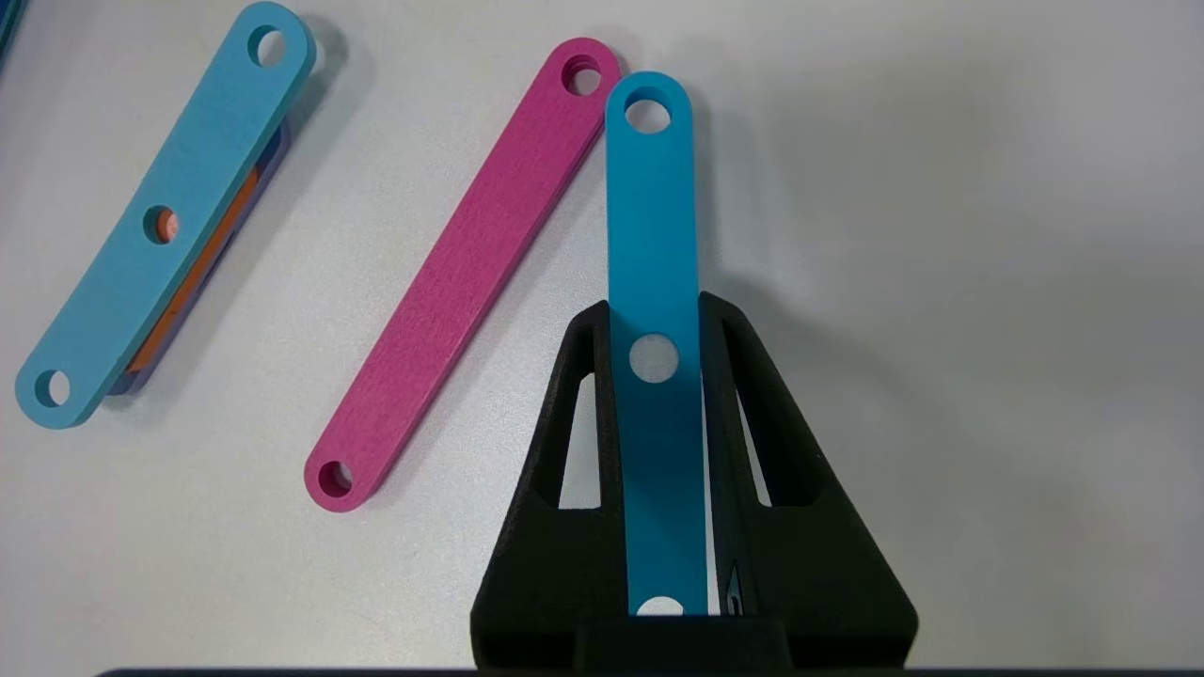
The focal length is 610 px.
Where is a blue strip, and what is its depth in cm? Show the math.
Location: (650, 235)
Edge pixels: (644, 72), (668, 596)
Span in pixels = √((668 − 644)² + (596 − 72)²) = 525 px
True span ≈ 10.7 cm
Distance = focal length × true span / span in pixels = 610 × 10.7 / 525 = 12.4 cm
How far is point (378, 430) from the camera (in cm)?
14.7
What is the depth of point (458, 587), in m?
0.153
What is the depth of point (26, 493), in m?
0.168
